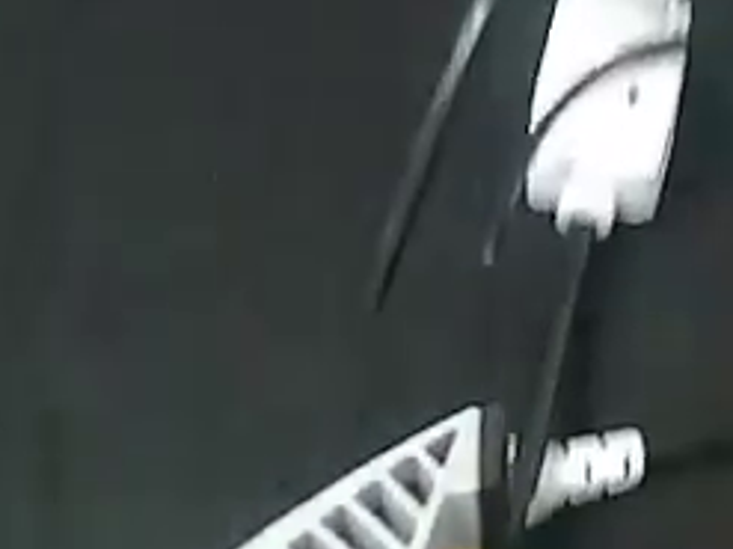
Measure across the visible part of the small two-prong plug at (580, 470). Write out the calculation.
Real size ≈ 2.2 cm
Edges: (534, 488), (645, 446)
Size in pixels = √((645 − 534)² + (488 − 446)²) = 119 px
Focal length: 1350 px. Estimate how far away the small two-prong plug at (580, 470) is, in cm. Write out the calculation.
Distance from the camera = focal length × real size ÷ size in pixels = 1350 × 2.2 ÷ 119 = 25.0 cm
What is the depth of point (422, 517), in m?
0.105
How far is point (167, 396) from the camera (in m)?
0.254
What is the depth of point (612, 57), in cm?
27.3
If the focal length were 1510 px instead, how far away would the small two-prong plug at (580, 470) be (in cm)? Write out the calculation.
Distance from the camera = focal length × real size ÷ size in pixels = 1510 × 2.2 ÷ 119 = 27.9 cm
